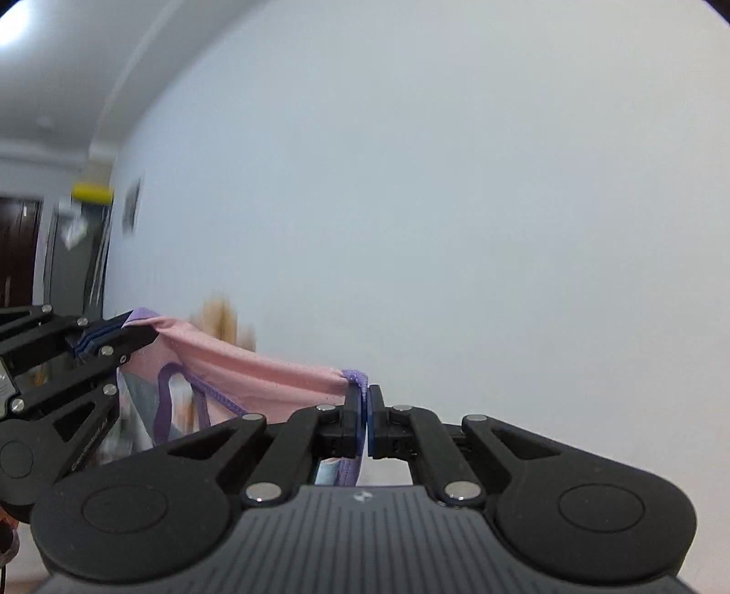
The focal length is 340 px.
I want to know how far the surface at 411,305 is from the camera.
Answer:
Approx. 560 mm.
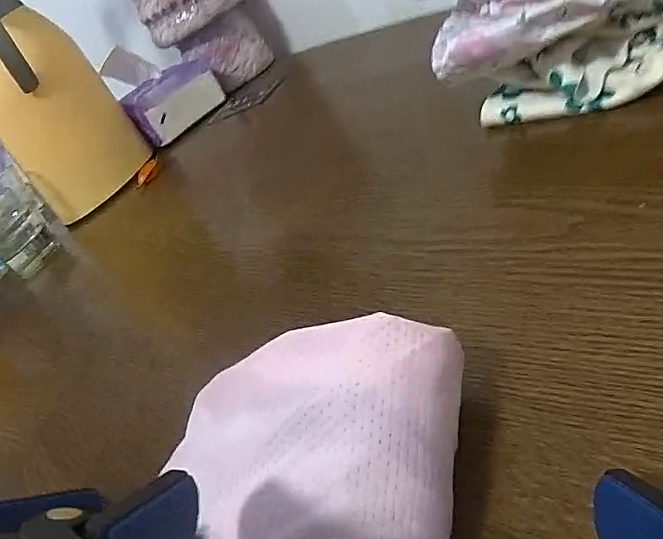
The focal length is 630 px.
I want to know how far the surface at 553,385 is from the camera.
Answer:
Approx. 192 mm.
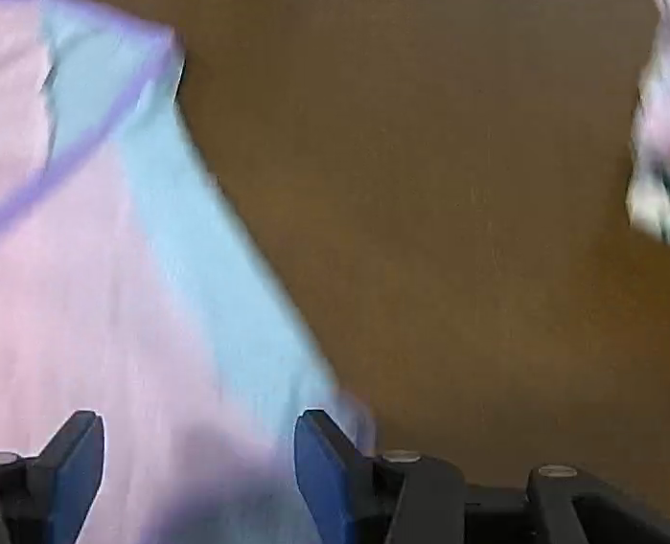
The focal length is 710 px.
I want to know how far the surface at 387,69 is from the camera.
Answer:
Approx. 338 mm.
